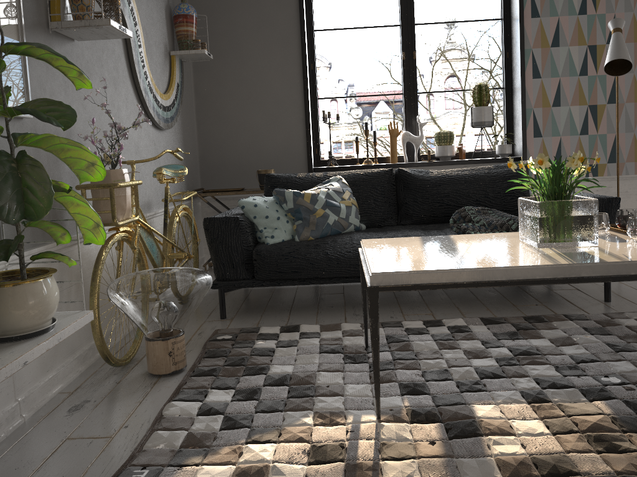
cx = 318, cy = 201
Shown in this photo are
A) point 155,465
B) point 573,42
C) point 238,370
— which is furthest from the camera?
point 573,42

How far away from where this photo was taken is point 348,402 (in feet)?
6.36

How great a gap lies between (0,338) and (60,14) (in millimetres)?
1383

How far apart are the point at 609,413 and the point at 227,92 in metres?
3.72

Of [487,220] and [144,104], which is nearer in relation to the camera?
[487,220]

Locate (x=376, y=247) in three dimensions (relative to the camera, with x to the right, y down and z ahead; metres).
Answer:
(0.23, 0.19, 2.22)

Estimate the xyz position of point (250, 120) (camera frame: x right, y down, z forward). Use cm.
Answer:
(-58, -68, 466)

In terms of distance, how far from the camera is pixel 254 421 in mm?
1836

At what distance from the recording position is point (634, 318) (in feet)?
8.84

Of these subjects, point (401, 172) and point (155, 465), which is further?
point (401, 172)

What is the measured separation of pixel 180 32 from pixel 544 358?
129 inches

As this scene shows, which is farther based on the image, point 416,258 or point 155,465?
point 416,258

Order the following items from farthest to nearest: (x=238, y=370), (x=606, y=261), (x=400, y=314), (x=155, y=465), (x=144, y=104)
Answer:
(x=144, y=104)
(x=400, y=314)
(x=238, y=370)
(x=606, y=261)
(x=155, y=465)

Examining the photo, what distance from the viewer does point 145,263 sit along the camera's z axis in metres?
2.77

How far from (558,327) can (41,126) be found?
2473 mm

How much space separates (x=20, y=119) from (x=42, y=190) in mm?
677

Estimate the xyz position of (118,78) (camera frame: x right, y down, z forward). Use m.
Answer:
(-1.11, -0.68, 3.05)

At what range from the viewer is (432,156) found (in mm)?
4832

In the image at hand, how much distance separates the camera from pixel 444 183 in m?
3.53

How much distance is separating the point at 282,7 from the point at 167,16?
3.31ft

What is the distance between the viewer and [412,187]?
140 inches

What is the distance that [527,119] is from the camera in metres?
4.59

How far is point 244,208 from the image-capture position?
3.20 m
